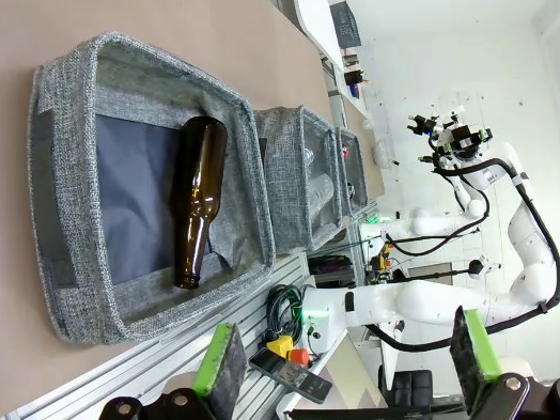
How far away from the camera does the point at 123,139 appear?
1.161 ft

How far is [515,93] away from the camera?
2934mm

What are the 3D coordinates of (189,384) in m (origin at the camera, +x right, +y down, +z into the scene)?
(-0.025, 0.049, 0.099)

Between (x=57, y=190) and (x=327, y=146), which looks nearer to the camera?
(x=57, y=190)

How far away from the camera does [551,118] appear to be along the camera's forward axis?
2805 millimetres

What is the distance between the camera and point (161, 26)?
1.468ft

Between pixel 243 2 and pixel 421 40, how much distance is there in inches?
122.70

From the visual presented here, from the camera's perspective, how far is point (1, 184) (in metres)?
0.234

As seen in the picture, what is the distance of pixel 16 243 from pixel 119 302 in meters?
0.109

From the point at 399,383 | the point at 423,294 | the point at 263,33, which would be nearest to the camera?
the point at 263,33

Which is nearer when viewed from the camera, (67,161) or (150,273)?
(67,161)

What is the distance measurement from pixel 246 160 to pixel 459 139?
2.431 ft

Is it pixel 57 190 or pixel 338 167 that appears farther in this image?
pixel 338 167

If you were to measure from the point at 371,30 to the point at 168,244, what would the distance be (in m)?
3.519

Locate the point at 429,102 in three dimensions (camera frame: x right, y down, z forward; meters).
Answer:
(1.364, -0.996, 3.283)

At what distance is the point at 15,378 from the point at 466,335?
0.921ft

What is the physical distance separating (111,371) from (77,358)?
220 mm

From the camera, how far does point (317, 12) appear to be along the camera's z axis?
1.421 meters

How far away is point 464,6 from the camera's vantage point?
2.719 metres

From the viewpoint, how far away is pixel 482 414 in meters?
0.073

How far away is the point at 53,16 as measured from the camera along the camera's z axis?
28.5 cm

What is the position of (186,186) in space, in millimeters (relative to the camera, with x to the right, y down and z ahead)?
(-100, -26, 407)

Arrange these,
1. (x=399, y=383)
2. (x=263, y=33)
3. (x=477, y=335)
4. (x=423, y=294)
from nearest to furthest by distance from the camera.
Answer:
(x=477, y=335), (x=263, y=33), (x=423, y=294), (x=399, y=383)
